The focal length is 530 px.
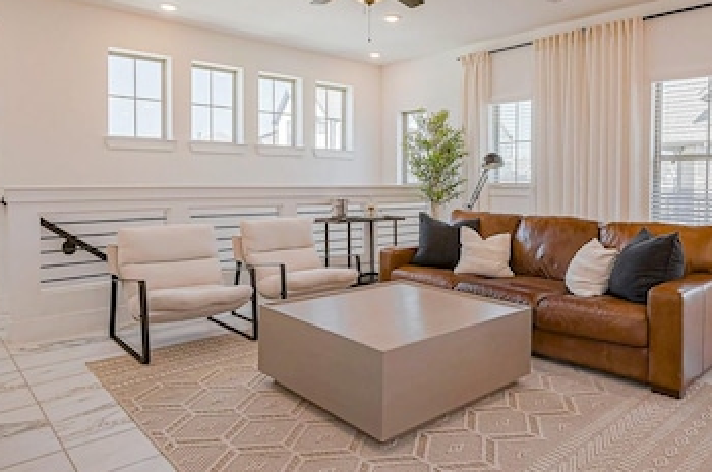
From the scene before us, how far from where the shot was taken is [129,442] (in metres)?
2.62

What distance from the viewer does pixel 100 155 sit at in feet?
17.2

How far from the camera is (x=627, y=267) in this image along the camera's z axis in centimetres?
302

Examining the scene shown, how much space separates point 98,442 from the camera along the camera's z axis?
2642mm

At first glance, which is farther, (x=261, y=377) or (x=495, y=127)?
(x=495, y=127)

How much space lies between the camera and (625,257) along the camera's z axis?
10.1 ft

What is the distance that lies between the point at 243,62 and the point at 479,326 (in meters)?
4.49

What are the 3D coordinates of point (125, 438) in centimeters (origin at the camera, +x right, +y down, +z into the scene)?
(-101, 89, 266)

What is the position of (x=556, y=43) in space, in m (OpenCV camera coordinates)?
(2.03, -1.94, 4.94)

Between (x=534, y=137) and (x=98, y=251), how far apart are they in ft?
13.4

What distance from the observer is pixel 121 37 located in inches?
206

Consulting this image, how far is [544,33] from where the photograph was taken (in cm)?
505

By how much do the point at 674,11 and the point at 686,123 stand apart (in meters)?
0.97

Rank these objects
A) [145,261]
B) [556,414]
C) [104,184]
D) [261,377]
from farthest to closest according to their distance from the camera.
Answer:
[104,184] > [145,261] > [261,377] > [556,414]

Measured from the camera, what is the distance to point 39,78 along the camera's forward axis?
4.87 meters

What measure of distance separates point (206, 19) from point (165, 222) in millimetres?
2082

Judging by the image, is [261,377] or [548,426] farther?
[261,377]

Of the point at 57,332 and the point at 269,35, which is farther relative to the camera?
the point at 269,35

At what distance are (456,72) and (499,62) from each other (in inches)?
24.7

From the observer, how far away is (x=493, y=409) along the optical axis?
2.70 m

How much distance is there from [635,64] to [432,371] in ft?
11.7

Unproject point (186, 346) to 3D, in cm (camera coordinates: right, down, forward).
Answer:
(-112, 74, 394)

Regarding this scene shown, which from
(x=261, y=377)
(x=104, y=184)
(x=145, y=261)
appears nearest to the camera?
(x=261, y=377)
